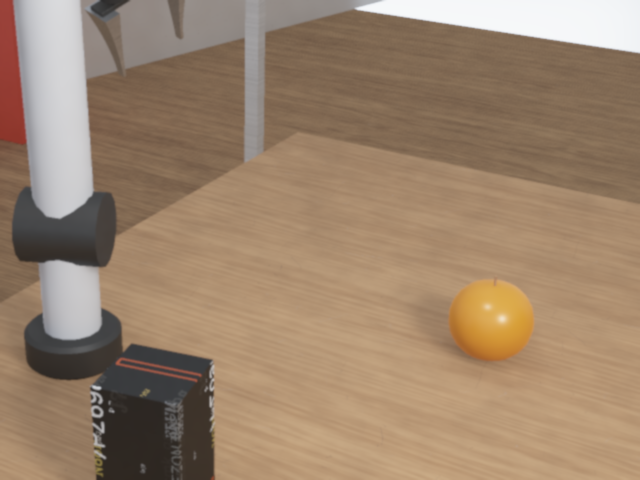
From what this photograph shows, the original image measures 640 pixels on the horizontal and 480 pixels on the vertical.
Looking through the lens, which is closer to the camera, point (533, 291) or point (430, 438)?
point (430, 438)

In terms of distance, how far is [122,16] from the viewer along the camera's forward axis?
14.416ft

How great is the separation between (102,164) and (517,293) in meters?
2.63

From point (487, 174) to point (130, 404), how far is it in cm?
86.0

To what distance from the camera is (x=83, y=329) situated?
1.01 metres

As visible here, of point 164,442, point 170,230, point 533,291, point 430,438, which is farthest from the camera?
point 170,230

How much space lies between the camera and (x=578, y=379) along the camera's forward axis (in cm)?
104.1

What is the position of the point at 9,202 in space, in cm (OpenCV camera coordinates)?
(-92.0, -11.1, 319.2)

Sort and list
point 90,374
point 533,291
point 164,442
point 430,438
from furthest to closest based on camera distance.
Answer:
point 533,291 → point 90,374 → point 430,438 → point 164,442

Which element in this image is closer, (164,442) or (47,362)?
(164,442)

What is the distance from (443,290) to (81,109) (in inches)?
18.48

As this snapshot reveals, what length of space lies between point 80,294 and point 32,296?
7.26 inches

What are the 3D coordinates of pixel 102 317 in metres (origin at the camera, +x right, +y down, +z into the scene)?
(-0.211, 0.075, 1.048)

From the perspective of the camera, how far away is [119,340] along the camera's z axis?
1.03 metres

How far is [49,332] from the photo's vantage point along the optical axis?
101.3cm

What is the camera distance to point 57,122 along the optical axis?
0.92 meters

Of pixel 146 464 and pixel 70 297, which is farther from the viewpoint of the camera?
pixel 70 297

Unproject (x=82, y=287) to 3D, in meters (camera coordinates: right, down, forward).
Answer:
(-0.218, 0.044, 0.991)

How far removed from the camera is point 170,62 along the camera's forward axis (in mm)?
4599

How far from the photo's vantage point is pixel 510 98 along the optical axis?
4.30 m

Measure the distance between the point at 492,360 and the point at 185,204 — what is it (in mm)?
512

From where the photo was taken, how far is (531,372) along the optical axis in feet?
3.44

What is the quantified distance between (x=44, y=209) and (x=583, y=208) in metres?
0.76
